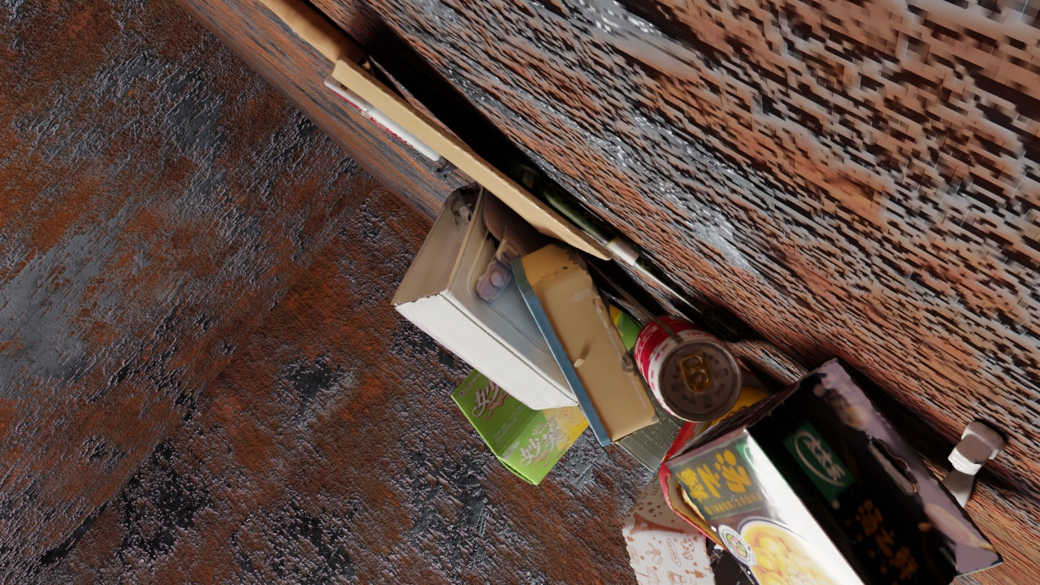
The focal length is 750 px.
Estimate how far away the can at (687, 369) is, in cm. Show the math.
Endpoints: (638, 369), (741, 369)
Real size ~ 6.8 cm
Apparent size = 741 - 638 = 103 px
Distance from the camera = focal length * real size / apparent size = 750 * 6.8 / 103 = 49.5 cm
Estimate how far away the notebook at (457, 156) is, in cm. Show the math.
Endpoints: (335, 61), (602, 259)
Real size ~ 23.5 cm
Apparent size = sqrt((602 - 335)**2 + (259 - 61)**2) = 332 px
Distance from the camera = focal length * real size / apparent size = 750 * 23.5 / 332 = 53.1 cm
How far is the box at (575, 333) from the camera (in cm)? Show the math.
Endpoints: (537, 249), (633, 434)
Real size ~ 17.5 cm
Apparent size = sqrt((633 - 537)**2 + (434 - 249)**2) = 208 px
Distance from the camera = focal length * real size / apparent size = 750 * 17.5 / 208 = 63.1 cm
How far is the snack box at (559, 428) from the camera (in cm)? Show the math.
Endpoints: (611, 304), (488, 448)
Real size ~ 21.9 cm
Apparent size = sqrt((611 - 488)**2 + (448 - 304)**2) = 189 px
Distance from the camera = focal length * real size / apparent size = 750 * 21.9 / 189 = 86.9 cm
